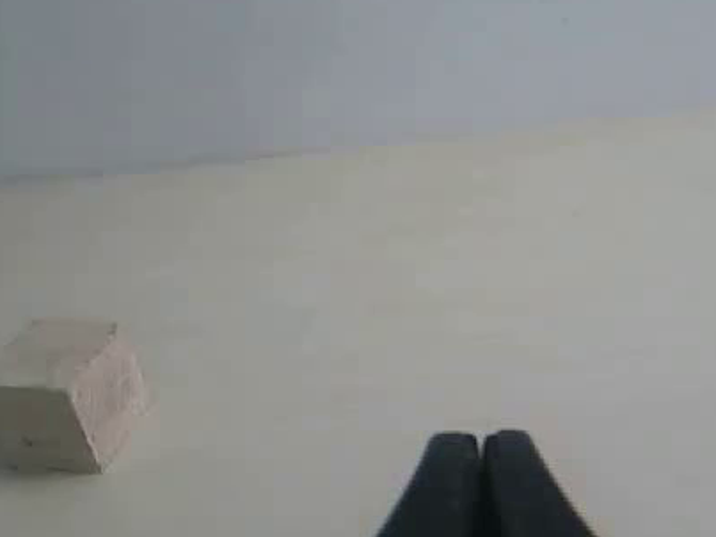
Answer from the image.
<question>need width of the small wood cube</question>
<answer>approximately 7.4 centimeters</answer>
